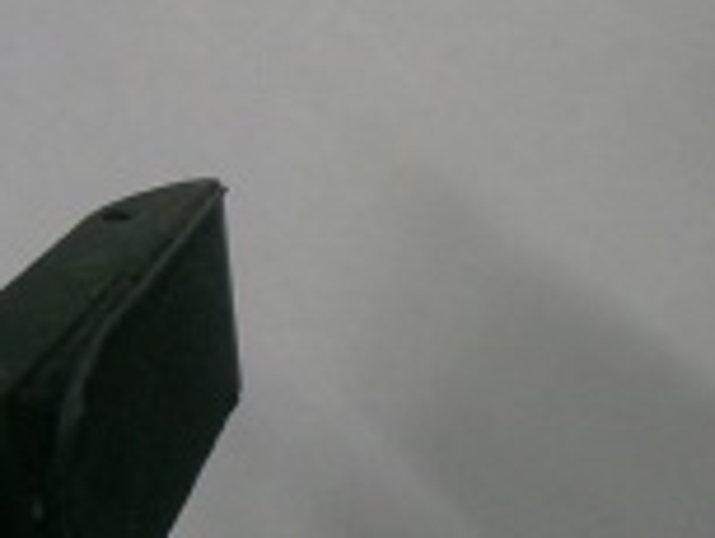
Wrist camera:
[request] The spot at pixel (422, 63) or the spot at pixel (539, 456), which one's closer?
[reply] the spot at pixel (539, 456)
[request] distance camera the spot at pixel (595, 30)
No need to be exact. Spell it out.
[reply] thirteen centimetres
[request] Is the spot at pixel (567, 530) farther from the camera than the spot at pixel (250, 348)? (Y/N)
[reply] N
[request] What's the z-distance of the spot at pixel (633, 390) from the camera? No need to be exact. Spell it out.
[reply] eleven centimetres
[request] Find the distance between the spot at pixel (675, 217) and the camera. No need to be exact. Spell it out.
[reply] twelve centimetres
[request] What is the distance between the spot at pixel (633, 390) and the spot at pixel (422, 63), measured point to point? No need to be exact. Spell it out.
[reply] six centimetres
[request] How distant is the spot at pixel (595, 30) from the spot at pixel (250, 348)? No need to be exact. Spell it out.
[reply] six centimetres
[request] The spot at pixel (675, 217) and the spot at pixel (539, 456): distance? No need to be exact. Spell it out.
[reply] three centimetres
